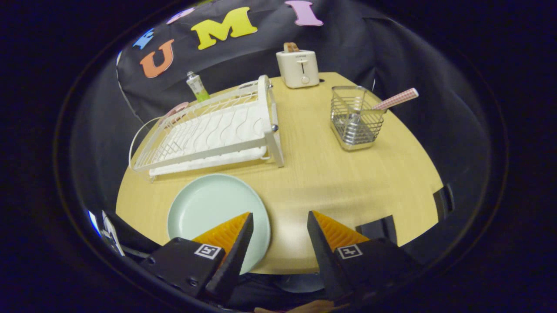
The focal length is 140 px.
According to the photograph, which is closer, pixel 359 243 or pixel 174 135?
pixel 359 243

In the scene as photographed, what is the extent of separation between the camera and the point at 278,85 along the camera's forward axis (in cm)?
53.6

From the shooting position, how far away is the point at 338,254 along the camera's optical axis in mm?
59

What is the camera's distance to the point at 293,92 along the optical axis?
45.4cm

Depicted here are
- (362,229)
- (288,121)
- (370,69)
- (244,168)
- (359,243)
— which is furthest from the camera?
(370,69)

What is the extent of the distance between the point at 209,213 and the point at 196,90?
57.1 cm

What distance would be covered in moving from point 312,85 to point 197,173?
0.484 m

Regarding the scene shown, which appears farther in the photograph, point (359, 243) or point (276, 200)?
point (276, 200)

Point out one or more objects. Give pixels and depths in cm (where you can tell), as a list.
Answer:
- rack [209, 130]: 35.0 cm
- plate [209, 208]: 19.3 cm
- worktop [330, 182]: 19.8 cm
- basket [354, 119]
- toaster [298, 67]: 36.9 cm
- tube [197, 86]: 42.8 cm

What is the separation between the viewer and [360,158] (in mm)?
221

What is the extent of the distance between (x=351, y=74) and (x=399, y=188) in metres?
0.926

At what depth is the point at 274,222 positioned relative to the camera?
17.0cm

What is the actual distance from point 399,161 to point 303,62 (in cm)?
43.1

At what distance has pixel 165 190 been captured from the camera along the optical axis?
237mm

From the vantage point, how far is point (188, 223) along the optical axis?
0.177 metres

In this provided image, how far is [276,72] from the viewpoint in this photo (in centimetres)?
65.2

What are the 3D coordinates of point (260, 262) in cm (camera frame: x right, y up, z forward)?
(-2.8, -15.1, 13.0)

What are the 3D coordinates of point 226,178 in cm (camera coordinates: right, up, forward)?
(-9.0, -3.4, 21.2)
